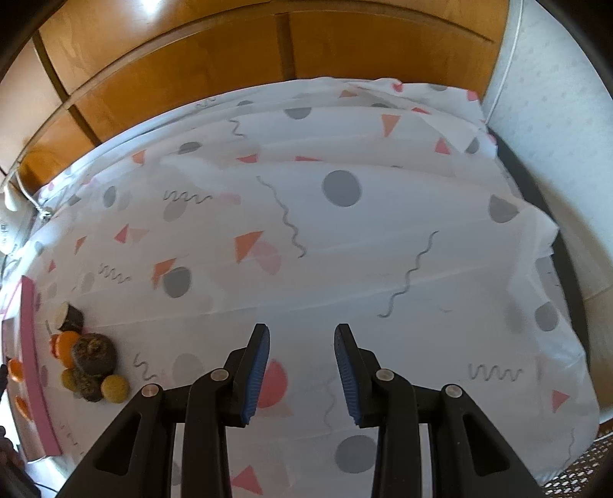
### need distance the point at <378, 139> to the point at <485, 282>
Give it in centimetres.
18.2 cm

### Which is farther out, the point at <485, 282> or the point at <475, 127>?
the point at <475, 127>

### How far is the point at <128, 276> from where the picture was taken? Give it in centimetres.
19.0 cm

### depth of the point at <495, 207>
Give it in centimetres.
13.1 cm

